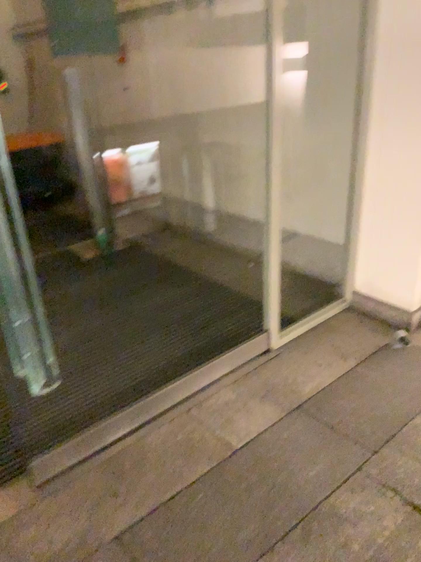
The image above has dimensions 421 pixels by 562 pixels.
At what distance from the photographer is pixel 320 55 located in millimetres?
2627

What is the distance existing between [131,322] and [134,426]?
88 centimetres

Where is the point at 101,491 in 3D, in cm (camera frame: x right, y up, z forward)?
(-38, -77, 166)

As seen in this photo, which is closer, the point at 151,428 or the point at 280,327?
the point at 151,428

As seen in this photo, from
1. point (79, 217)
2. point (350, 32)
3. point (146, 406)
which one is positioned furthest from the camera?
point (79, 217)

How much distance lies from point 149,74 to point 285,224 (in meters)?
1.66

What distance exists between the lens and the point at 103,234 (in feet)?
12.2

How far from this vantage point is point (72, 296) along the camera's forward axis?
10.0 feet

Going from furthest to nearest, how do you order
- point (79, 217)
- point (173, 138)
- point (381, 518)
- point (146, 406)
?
point (79, 217) > point (173, 138) > point (146, 406) > point (381, 518)

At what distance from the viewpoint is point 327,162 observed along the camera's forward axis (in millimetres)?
2736

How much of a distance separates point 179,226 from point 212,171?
71 cm

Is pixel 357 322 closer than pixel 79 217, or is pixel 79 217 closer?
pixel 357 322

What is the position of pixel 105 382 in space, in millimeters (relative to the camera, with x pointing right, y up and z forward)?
(-497, -510, 2240)

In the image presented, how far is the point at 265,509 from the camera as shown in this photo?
155cm

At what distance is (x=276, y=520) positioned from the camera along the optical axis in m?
1.51

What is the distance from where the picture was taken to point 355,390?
2072 millimetres

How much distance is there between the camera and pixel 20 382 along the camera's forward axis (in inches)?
88.8

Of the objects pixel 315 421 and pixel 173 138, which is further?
pixel 173 138

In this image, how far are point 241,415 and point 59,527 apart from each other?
2.62ft

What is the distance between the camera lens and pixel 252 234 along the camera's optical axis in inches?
136

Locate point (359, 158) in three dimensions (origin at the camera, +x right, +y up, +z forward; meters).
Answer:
(0.76, 0.59, 2.38)

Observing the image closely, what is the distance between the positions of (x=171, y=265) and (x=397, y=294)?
62.1 inches

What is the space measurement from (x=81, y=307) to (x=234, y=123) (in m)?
1.62
